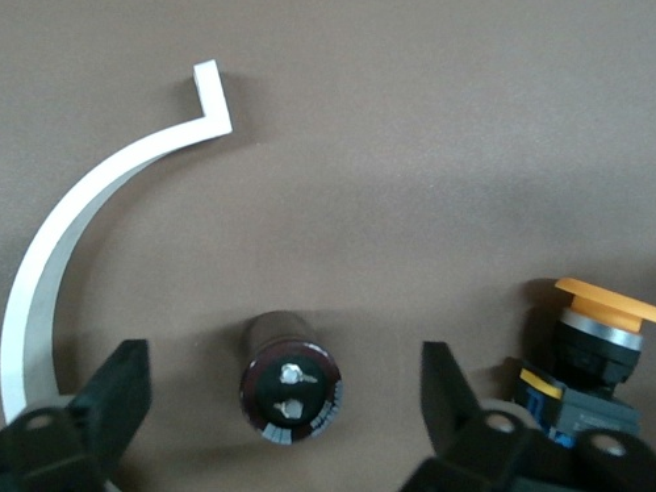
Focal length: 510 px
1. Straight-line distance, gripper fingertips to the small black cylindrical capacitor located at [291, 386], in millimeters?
~19 mm
